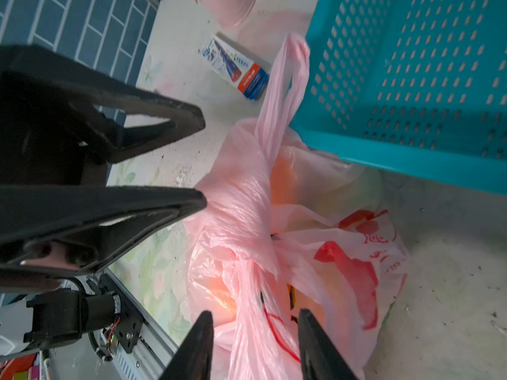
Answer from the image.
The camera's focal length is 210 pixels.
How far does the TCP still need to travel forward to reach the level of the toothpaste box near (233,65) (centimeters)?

It's 37.4 centimeters.

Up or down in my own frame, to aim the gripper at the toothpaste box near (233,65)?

Move up.

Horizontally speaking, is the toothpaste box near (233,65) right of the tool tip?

no

